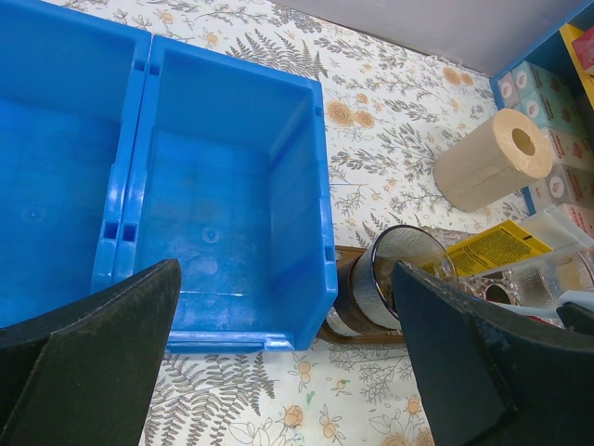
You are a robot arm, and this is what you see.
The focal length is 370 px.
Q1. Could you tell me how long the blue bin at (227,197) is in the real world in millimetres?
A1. About 242 mm.

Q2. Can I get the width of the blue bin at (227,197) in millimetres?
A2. About 147 mm.

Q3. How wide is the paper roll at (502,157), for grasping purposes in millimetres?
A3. About 93 mm.

